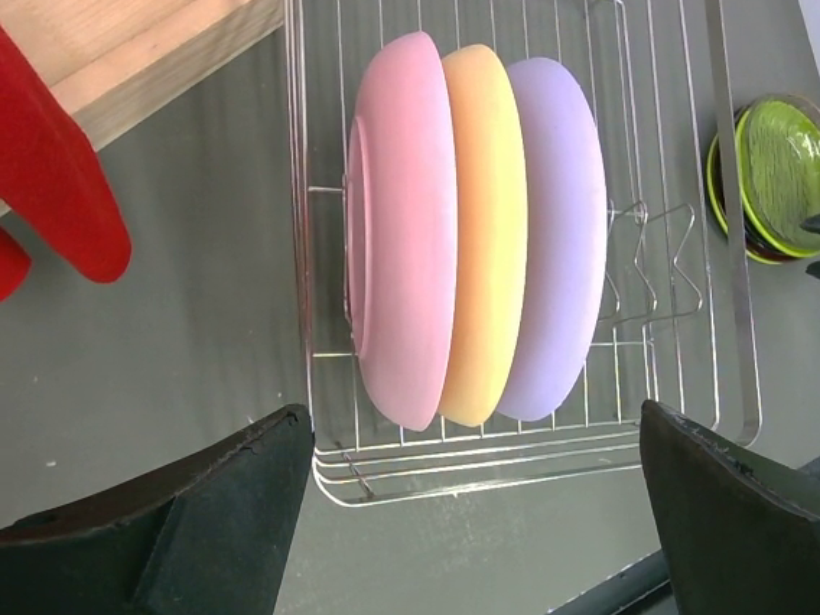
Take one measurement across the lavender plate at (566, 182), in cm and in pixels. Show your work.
Real size ≈ 16.5 cm
Edges: (549, 414), (560, 63)
Apparent size = √((560 - 549)² + (414 - 63)²) = 351 px
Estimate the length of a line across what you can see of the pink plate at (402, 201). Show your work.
Real size ≈ 17.1 cm
Edges: (402, 36), (402, 425)
Apparent size = 425 - 36 = 389 px
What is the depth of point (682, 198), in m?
0.530
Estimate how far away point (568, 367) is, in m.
0.252
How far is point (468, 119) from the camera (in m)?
0.223
